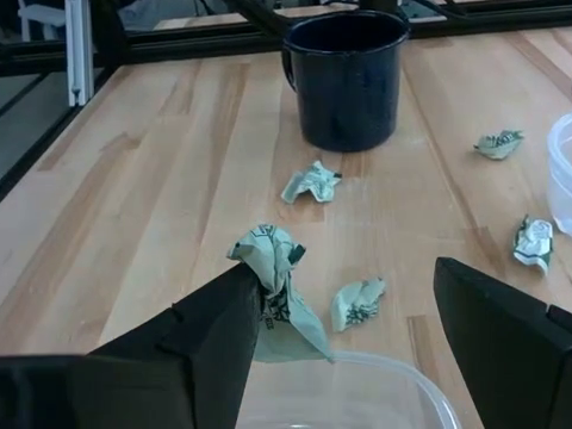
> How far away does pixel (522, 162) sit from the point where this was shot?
29.2cm.
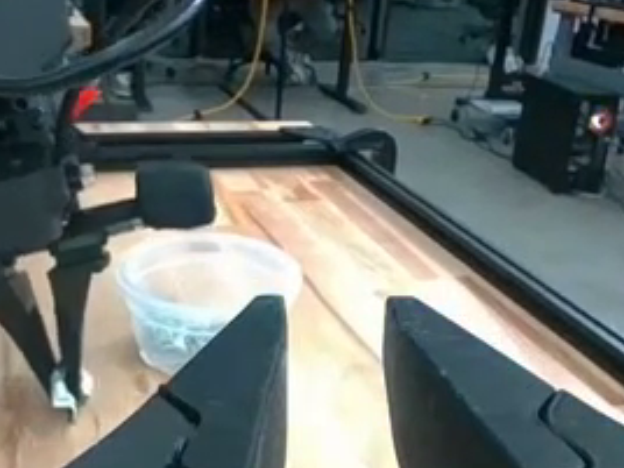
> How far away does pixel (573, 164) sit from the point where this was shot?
321.6cm.
